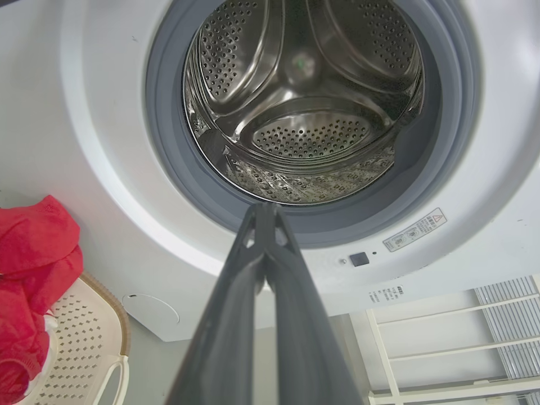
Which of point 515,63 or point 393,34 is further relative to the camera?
point 393,34

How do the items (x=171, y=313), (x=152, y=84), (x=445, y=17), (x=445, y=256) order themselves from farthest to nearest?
(x=171, y=313) > (x=445, y=256) > (x=152, y=84) > (x=445, y=17)

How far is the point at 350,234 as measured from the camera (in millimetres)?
371

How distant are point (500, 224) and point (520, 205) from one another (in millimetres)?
30

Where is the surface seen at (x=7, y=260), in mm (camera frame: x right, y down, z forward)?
(-317, 71, 325)

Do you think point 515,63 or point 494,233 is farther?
point 494,233

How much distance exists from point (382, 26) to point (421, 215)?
0.410 m

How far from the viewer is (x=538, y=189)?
283mm

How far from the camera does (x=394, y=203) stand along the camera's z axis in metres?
0.338

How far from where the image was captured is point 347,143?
715 millimetres

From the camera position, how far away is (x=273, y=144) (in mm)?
733

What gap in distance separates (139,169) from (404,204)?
0.334 meters

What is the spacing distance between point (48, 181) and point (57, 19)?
0.210 m

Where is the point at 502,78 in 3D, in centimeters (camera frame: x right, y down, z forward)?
(21.3, -11.4, 24.2)

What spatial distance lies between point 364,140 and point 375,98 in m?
0.112

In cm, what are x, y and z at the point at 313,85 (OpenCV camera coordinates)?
(9.8, -26.9, 62.7)

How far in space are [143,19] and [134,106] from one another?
9.1 centimetres

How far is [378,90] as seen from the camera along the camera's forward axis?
61.3cm

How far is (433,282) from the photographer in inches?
15.02

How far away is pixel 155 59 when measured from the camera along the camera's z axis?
0.271 metres

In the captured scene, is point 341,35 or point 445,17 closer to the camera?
point 445,17

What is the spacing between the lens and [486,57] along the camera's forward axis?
0.235 m

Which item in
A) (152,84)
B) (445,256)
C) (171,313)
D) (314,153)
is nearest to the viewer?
(152,84)
